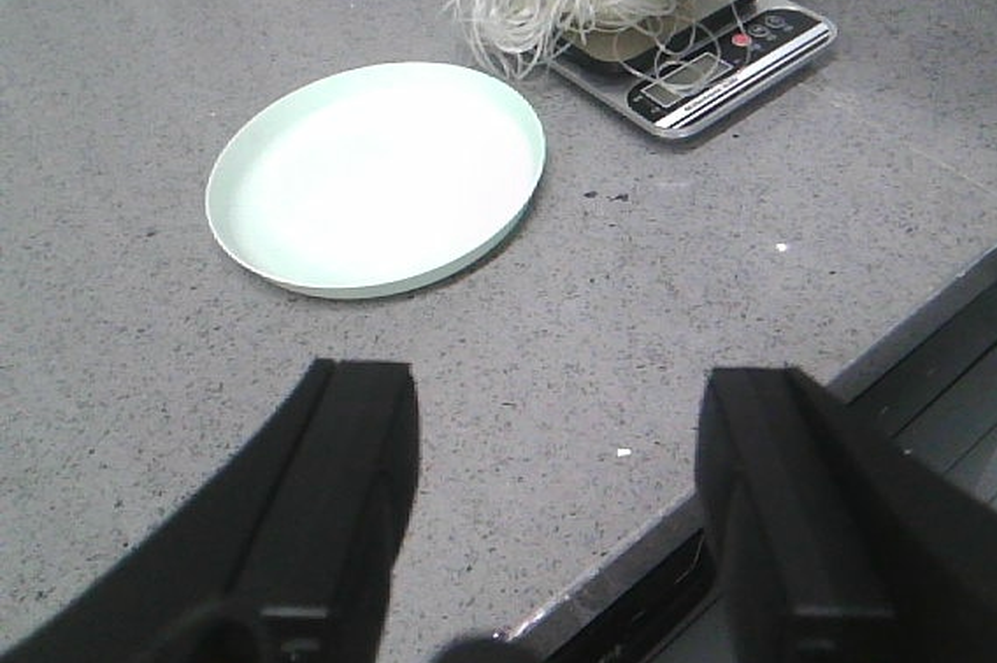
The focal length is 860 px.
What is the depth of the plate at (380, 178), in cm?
45.0
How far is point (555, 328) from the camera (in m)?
0.41
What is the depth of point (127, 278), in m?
0.45
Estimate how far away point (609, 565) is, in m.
0.33
